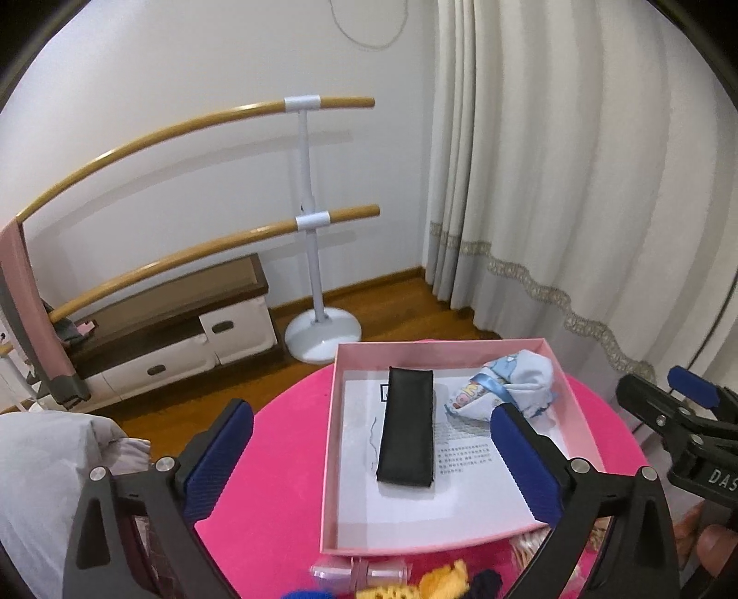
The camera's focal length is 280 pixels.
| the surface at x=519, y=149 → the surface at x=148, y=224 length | 1561 millimetres |
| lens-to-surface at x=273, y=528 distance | 237 millimetres |
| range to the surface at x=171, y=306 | 1073 millimetres |
